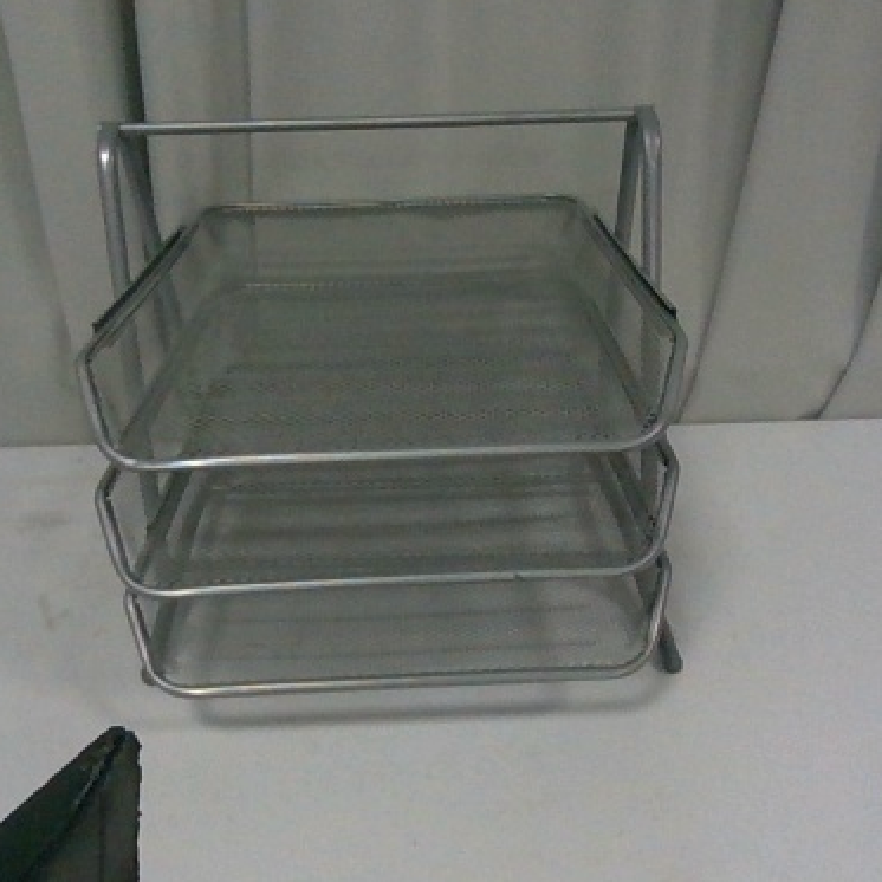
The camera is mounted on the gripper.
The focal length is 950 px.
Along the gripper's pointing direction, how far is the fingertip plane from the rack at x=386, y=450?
roughly 27.6 centimeters
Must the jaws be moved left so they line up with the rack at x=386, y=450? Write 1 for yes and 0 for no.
1
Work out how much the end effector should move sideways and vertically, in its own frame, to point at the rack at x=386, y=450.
1.9 centimeters left, 10.1 centimeters down
